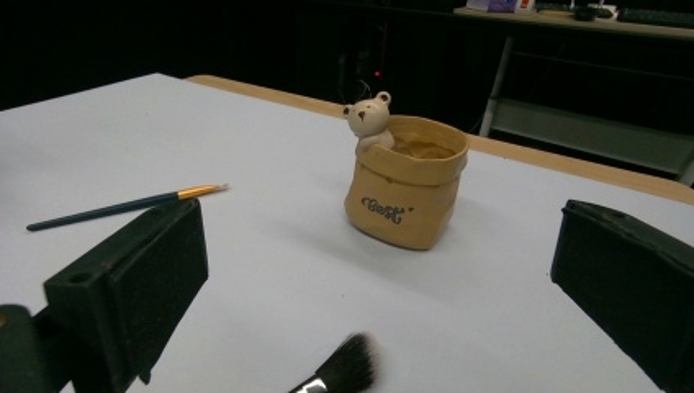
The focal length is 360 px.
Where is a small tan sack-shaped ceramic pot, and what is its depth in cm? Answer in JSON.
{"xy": [403, 190], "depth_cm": 23.5}
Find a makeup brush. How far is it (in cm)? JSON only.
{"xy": [346, 375], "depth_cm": 17.0}
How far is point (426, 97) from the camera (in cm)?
169.8
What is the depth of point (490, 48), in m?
1.515
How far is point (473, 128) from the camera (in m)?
1.727
